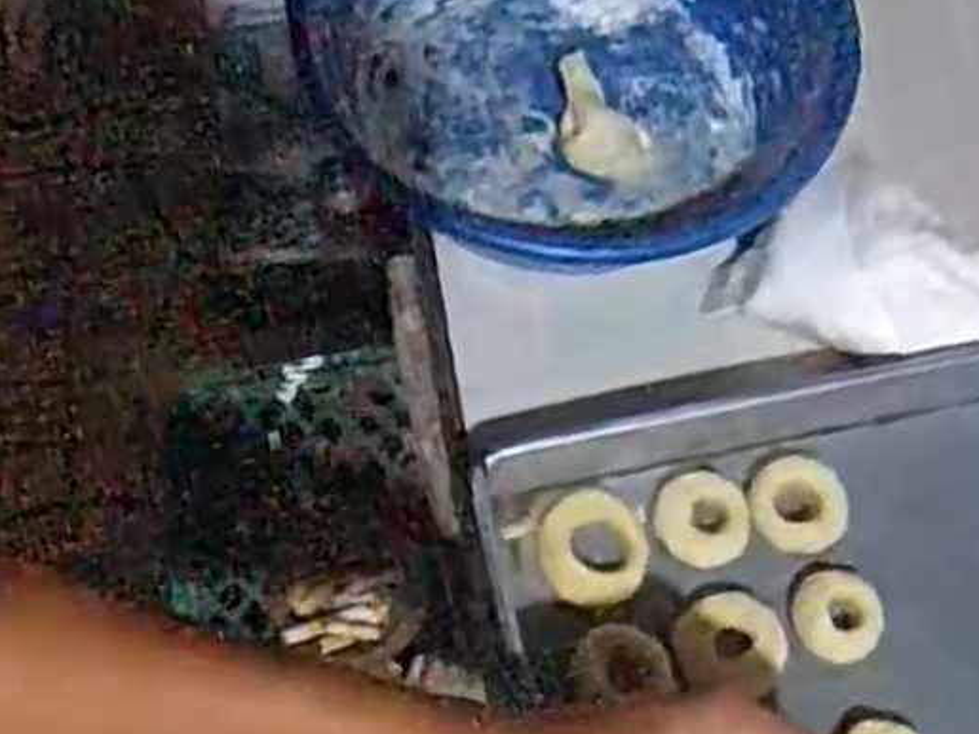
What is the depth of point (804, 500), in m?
0.559
